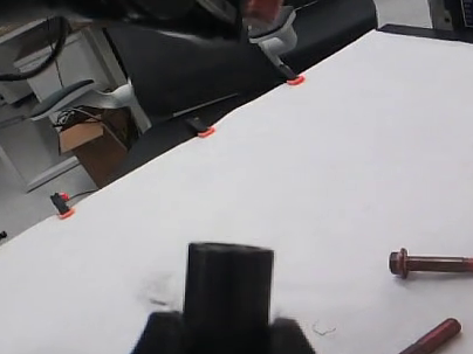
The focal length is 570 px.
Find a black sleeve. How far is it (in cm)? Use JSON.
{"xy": [228, 289], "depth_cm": 11.0}
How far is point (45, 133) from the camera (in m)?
3.43
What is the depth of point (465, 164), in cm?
46.1
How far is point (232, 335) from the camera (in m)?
0.11
